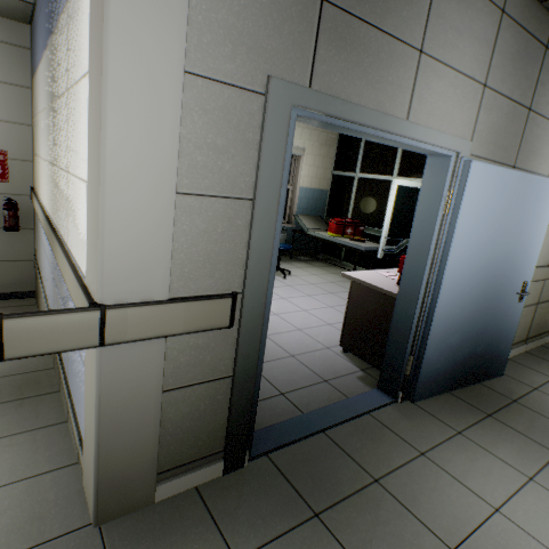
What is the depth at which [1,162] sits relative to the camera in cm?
508

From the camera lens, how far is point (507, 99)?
2882mm

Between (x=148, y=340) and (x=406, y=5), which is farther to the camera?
(x=406, y=5)

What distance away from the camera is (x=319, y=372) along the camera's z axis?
3520mm

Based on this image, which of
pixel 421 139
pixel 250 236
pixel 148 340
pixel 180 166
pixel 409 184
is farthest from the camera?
pixel 409 184

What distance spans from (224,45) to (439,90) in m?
1.59

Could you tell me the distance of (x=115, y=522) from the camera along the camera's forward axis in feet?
6.05

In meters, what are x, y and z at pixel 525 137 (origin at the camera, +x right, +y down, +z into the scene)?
(2.24, -1.23, 3.23)

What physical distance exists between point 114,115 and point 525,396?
13.7ft

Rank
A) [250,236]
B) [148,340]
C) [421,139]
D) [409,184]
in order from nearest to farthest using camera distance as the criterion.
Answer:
[148,340] → [250,236] → [421,139] → [409,184]

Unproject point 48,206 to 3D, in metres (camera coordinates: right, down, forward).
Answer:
(-2.25, -0.69, 3.59)

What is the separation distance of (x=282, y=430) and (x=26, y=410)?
1.90 m

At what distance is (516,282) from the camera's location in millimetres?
3498

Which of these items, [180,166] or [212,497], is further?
[212,497]

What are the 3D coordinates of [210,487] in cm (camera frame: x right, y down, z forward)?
(-36, 120, 211)

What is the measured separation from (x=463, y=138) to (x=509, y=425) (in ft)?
7.77

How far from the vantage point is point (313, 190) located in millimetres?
8456

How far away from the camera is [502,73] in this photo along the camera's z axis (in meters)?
2.74

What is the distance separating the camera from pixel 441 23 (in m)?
2.21

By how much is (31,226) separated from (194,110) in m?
5.22

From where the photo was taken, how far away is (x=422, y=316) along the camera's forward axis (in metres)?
3.01

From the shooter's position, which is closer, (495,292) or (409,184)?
(495,292)

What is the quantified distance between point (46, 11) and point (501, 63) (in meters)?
3.84
